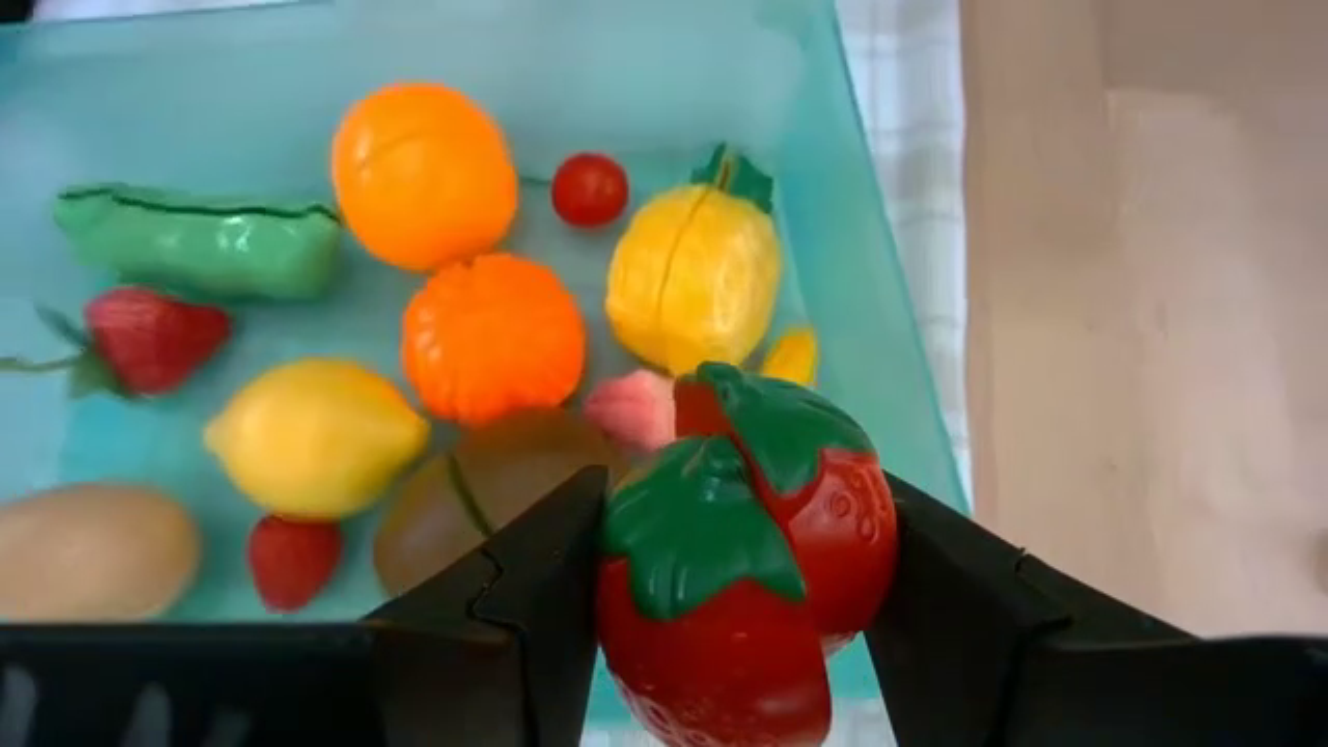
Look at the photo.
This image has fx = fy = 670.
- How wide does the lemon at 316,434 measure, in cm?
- 4.5 centimetres
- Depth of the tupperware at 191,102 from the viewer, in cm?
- 20.2 centimetres
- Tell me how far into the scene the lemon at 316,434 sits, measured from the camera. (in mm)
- 169 millimetres
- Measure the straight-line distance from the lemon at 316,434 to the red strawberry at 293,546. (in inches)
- 1.3 inches
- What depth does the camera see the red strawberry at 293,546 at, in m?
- 0.177 metres
